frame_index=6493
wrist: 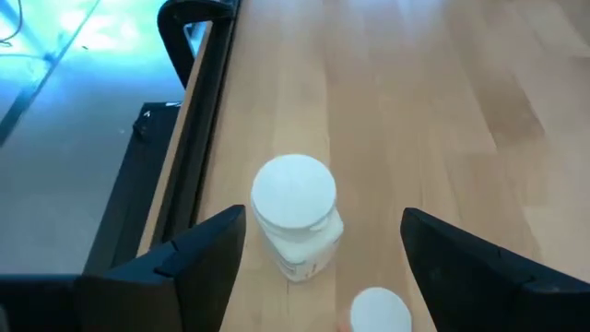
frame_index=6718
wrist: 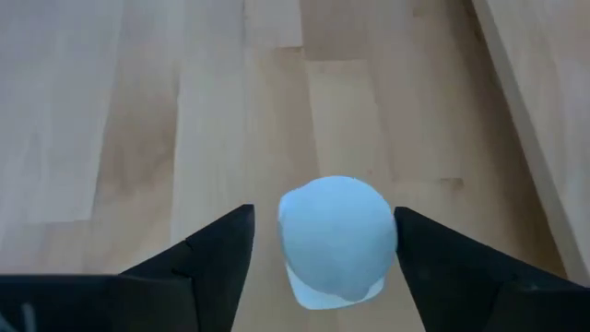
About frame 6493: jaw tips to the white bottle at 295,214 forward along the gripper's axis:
20 mm
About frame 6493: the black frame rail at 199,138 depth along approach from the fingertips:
136 mm
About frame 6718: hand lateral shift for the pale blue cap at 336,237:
right by 3 mm
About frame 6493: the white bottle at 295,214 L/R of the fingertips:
left
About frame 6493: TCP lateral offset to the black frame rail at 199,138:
left by 89 mm
